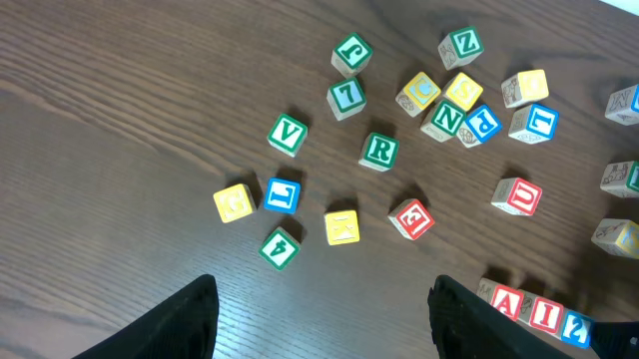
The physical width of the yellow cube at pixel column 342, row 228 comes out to 0.030 m.
